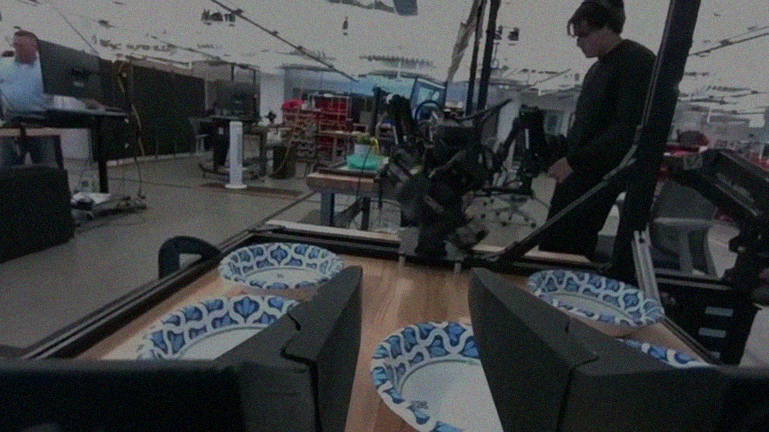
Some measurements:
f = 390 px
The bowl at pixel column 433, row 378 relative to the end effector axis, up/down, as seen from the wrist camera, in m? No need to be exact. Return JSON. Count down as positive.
{"down_m": 0.25}
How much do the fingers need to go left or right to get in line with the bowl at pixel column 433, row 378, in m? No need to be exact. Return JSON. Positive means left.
{"left_m": -0.04}
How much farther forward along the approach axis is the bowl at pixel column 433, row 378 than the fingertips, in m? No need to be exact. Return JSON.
{"value_m": 0.24}
